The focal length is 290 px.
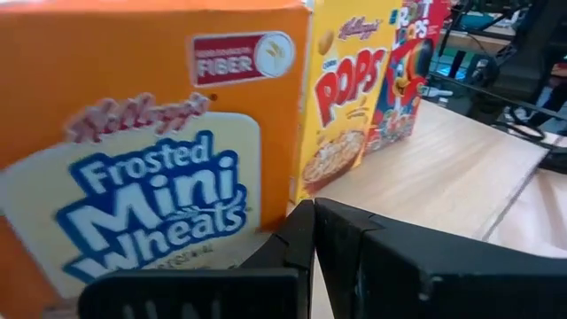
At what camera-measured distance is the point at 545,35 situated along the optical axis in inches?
17.30

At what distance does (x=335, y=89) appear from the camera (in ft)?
0.504

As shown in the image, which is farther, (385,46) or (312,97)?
(385,46)

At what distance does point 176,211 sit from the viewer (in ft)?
0.284

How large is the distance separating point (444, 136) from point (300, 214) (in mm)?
260

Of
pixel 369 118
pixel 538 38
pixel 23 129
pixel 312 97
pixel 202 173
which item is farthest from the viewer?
pixel 538 38

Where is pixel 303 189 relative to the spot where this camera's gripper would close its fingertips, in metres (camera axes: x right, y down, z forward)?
(0.001, -0.002, 0.071)

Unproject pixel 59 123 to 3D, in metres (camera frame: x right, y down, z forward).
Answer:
(-0.048, -0.008, 0.060)

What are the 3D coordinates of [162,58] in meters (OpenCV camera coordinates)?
(-0.028, -0.023, 0.064)

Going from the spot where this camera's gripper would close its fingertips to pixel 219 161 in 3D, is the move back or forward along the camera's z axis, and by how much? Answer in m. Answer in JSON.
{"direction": "back", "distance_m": 0.023}

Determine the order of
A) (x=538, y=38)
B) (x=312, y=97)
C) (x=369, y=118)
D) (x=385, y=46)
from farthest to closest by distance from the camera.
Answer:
(x=538, y=38) > (x=369, y=118) > (x=385, y=46) > (x=312, y=97)

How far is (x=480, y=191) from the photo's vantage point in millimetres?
216

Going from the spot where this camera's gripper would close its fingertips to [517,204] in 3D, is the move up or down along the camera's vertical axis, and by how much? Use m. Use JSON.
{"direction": "down", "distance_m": 0.046}

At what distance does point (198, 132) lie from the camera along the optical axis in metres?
0.078

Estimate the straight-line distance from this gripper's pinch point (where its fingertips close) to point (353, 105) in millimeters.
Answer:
91

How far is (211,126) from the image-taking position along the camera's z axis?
0.079 metres

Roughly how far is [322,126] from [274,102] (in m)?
0.080

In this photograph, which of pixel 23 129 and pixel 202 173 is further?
pixel 202 173

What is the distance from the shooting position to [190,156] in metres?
0.080

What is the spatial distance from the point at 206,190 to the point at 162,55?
1.63 inches

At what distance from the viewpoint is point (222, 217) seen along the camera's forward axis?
9.8cm

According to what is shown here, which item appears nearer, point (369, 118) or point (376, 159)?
point (369, 118)

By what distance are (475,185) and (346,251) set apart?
0.680 ft

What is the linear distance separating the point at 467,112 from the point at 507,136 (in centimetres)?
29.1

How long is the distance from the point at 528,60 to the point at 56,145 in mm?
621

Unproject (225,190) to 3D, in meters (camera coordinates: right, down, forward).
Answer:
(-0.020, 0.009, 0.093)

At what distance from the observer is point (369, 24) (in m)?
0.146
